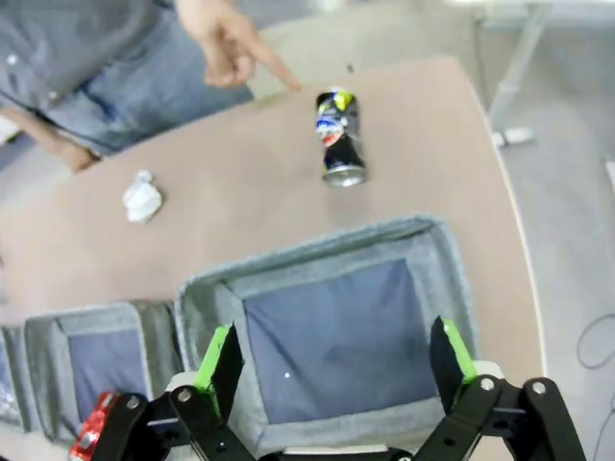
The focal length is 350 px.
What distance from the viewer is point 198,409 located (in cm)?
9.1

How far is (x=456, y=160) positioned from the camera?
0.40 metres

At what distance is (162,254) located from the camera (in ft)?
1.54

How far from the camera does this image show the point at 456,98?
408 millimetres

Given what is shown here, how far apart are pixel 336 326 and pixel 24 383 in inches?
22.96

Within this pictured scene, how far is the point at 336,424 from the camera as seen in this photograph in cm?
36.7

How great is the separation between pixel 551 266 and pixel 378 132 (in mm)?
1079

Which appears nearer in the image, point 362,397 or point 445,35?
point 362,397

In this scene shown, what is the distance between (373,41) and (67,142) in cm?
131.7

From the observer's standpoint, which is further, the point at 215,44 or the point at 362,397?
the point at 362,397

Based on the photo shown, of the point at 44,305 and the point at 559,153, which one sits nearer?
the point at 44,305

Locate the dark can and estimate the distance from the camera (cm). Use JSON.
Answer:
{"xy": [339, 134], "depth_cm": 38.4}

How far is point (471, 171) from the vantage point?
1.274 ft

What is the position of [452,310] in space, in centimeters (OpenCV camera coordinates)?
(15.8, 7.8, 35.1)

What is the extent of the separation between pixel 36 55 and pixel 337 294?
0.53 meters

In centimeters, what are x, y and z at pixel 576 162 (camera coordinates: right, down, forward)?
(110.7, -30.6, 111.2)

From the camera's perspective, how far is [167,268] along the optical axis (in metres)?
0.46

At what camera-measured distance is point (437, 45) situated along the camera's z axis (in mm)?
1324

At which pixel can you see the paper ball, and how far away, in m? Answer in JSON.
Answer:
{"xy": [142, 197], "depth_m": 0.447}
